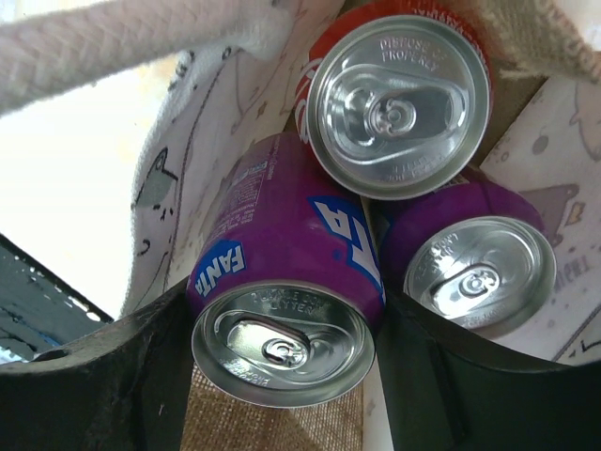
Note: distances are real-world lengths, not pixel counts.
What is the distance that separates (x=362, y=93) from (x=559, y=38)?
0.051 metres

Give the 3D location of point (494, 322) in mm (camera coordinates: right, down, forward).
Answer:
(74, 36, 140)

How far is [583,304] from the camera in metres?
0.121

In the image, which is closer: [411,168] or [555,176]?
[411,168]

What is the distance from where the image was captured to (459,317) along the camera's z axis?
0.140 meters

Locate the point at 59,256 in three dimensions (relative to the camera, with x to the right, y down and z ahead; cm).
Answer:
(-20.1, 2.4, 30.4)

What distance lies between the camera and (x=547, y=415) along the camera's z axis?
0.047 m

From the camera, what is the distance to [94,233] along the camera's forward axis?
28.9 cm

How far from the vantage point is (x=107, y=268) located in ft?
0.993

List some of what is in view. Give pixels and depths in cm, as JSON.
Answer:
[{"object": "red can", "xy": [399, 104], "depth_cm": 10.8}, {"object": "purple fanta can", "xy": [283, 272], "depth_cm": 9.5}]

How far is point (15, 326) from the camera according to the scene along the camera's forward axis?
0.341 metres

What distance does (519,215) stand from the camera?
0.123m

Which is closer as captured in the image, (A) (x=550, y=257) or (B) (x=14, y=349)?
(A) (x=550, y=257)

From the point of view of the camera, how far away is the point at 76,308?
0.326m

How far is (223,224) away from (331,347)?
50 mm

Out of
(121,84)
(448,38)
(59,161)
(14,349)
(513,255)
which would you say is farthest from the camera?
(14,349)

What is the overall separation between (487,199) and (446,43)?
5.3 cm

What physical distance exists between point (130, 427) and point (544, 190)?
18.0 centimetres
